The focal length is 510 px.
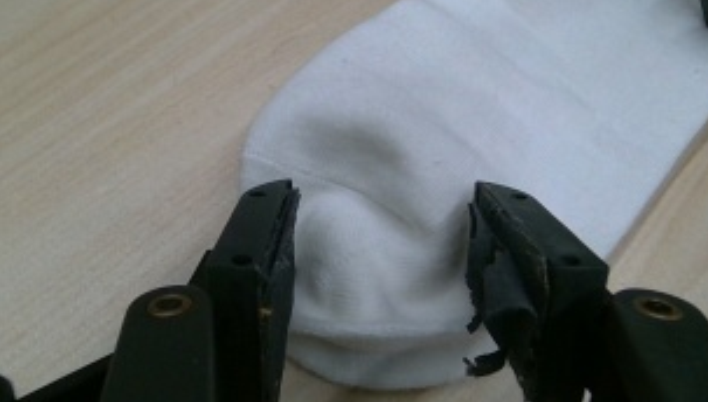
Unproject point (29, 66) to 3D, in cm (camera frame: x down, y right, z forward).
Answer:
(-3.5, -8.5, 13.0)

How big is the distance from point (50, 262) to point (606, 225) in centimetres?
12.2

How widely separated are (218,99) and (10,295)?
0.07 metres

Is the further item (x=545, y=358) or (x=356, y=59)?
(x=356, y=59)

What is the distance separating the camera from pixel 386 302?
92mm

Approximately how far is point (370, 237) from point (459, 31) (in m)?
0.06

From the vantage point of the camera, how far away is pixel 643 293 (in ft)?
0.23

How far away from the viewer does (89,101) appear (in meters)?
0.13

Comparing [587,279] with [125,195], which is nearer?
[587,279]

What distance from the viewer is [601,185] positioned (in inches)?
4.57

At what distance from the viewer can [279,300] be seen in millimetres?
78

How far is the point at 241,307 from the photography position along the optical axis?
0.227 ft

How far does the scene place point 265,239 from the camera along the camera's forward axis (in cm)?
7.7

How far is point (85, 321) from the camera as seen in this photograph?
0.341 ft

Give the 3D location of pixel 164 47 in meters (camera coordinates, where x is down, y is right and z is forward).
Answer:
(-0.042, -0.052, 0.137)

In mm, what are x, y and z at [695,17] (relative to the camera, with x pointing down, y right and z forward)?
(-55, 102, 153)

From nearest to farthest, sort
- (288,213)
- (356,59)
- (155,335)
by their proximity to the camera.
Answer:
(155,335), (288,213), (356,59)

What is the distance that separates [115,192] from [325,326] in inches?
2.46

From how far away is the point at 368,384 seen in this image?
99 mm

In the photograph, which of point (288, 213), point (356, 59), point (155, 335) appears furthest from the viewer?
point (356, 59)

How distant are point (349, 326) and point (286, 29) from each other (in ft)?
0.30

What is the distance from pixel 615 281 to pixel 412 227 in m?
0.05

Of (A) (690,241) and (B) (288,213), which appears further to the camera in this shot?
(A) (690,241)
